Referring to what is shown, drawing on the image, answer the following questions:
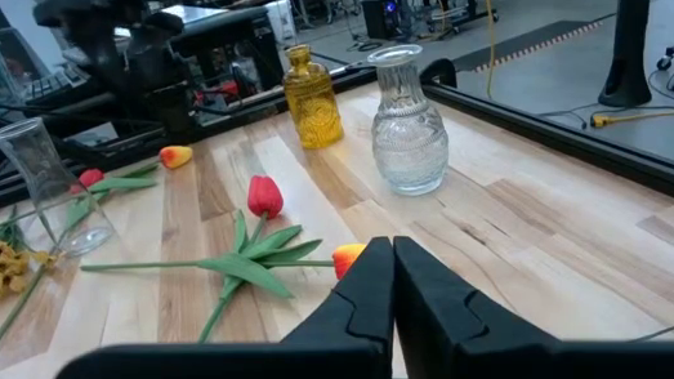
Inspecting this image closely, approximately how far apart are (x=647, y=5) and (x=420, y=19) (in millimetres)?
3084

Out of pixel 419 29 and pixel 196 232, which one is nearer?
pixel 196 232

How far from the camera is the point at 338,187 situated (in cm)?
45.5

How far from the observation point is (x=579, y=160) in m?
0.389

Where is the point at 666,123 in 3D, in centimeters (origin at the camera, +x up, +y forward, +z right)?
(36.2, 216.0, 180.0)

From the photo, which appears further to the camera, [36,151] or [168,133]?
[168,133]

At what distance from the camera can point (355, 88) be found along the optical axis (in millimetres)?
763

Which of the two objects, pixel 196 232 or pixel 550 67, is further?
pixel 550 67

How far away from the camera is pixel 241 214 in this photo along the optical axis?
0.429 m

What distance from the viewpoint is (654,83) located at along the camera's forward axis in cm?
262.5

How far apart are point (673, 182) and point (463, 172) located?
0.175 metres

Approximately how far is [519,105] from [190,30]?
2.393 meters

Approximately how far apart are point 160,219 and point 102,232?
0.061 metres

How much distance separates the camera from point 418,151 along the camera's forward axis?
375mm

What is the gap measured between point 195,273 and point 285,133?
0.314 metres

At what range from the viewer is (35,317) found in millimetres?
377

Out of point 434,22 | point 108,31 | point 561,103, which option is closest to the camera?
point 108,31

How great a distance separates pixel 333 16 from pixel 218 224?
4931mm

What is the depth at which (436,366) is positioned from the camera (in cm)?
6.6

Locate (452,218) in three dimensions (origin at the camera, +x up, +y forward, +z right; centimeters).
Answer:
(-2.5, 35.9, 10.2)

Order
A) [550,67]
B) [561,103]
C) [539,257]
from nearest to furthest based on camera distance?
[539,257], [561,103], [550,67]

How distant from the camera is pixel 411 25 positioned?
191.75 inches

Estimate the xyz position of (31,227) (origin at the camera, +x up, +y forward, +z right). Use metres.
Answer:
(-0.050, 0.555, -0.401)
